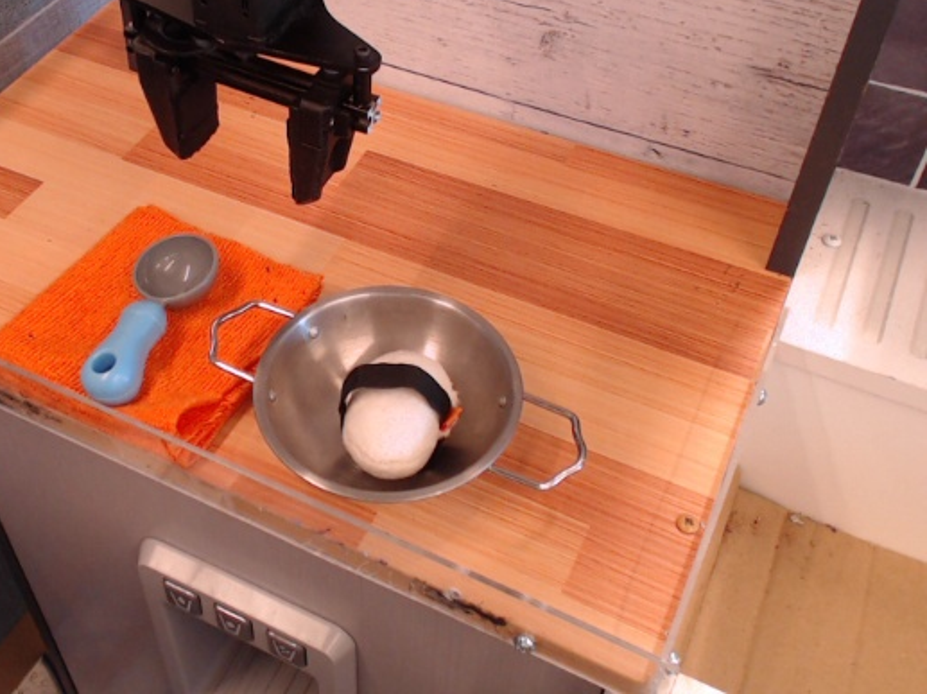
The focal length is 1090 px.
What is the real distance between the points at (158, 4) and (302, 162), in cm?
7.4
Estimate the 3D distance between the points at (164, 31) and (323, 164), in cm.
7.5
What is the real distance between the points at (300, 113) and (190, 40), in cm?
5.6
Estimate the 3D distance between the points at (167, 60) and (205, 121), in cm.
4.4
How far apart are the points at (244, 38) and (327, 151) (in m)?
0.048
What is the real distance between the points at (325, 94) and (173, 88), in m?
0.065
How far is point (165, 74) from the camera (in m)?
0.391
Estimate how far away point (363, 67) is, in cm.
35.5
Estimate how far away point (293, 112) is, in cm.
37.1
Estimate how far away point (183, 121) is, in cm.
41.4
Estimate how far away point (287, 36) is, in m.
0.366
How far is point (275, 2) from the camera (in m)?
0.360
